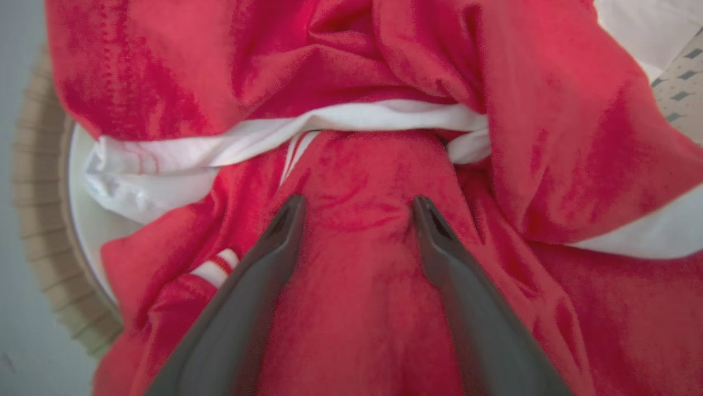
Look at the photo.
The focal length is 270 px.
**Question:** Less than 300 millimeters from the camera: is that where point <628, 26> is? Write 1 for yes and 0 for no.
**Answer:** 1

